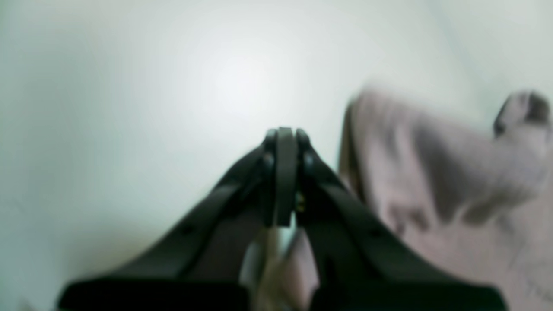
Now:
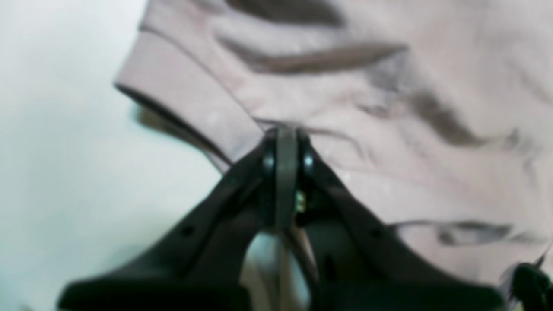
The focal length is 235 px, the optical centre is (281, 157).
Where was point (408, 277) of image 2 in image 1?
on the gripper
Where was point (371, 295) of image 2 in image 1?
on the gripper
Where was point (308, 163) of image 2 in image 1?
on the gripper
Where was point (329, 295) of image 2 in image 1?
on the gripper
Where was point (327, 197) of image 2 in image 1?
on the gripper
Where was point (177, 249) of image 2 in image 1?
on the gripper
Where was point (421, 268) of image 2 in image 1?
on the gripper
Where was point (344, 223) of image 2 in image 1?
on the gripper
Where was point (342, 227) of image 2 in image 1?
on the gripper
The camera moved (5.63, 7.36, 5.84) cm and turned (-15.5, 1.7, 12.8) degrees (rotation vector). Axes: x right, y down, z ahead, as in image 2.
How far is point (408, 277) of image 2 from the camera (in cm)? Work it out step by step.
Match in image 1: it moves with the camera, so can't triangulate
Depth by eye ≈ 5.2 cm
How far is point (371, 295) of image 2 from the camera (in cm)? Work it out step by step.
Match in image 1: it moves with the camera, so can't triangulate
Depth by eye ≈ 3.9 cm
